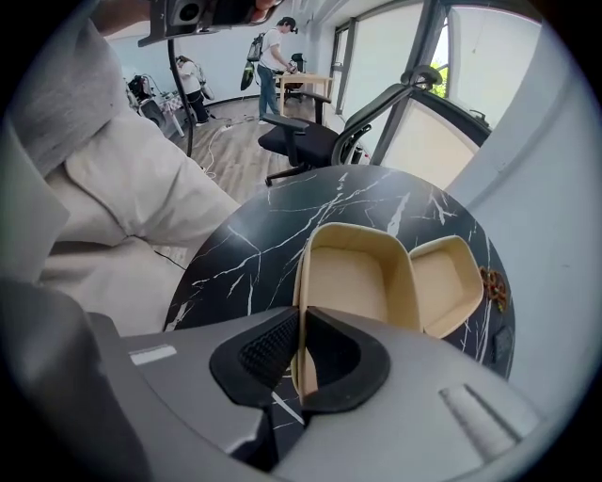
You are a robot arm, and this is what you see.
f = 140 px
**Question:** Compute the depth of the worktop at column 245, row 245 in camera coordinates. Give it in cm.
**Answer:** About 19.7cm.

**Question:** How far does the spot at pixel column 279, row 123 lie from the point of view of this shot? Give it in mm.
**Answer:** About 594mm.

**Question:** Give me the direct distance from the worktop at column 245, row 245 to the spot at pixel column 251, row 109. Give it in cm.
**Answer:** About 370.3cm.

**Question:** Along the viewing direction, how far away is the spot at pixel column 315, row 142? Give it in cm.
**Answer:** About 82.5cm.

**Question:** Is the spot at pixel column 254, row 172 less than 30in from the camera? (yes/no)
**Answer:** No.

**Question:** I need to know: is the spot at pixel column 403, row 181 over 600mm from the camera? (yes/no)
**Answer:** No.

